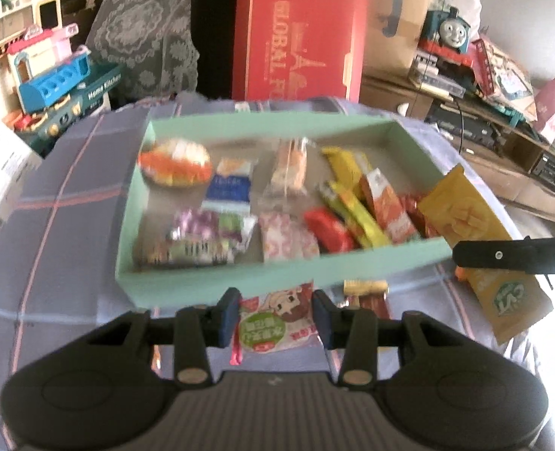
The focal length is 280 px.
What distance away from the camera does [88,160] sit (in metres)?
0.351

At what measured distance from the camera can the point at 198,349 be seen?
70 millimetres

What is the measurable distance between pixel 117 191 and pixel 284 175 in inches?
8.31

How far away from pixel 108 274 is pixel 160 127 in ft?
0.670

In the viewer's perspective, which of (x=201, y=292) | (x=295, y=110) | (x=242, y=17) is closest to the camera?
(x=201, y=292)

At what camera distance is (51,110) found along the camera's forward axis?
53.6cm

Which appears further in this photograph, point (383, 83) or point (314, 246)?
point (383, 83)

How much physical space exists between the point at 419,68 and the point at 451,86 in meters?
0.126

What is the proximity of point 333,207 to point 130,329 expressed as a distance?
0.265 meters

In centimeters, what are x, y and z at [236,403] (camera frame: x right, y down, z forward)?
(-0.8, 3.7, 5.0)

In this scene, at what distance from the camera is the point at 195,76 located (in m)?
0.855

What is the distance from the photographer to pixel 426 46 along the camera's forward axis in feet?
2.083

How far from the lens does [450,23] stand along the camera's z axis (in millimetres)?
560

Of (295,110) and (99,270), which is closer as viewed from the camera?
(99,270)

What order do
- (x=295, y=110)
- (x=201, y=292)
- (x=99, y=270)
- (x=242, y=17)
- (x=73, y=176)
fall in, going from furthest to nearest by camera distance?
(x=242, y=17) > (x=295, y=110) > (x=73, y=176) > (x=99, y=270) > (x=201, y=292)

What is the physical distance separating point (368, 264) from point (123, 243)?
0.218 metres

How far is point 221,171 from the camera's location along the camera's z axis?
13.03 inches

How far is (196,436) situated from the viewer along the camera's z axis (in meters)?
0.040

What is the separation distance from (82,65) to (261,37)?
24.30 inches

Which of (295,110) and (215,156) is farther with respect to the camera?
(295,110)

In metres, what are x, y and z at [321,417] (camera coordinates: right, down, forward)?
(0.009, 0.039, 0.047)

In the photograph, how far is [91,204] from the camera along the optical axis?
297mm

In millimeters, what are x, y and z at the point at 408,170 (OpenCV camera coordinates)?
(202, -85, 394)
